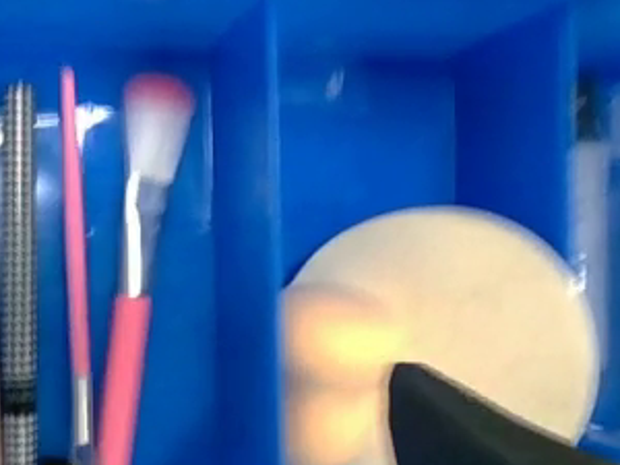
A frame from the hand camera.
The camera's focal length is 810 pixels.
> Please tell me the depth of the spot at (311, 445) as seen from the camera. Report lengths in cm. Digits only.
19.4
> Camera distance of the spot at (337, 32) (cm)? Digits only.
22.0
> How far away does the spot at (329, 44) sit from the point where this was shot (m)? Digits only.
0.231
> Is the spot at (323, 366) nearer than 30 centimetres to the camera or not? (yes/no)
yes
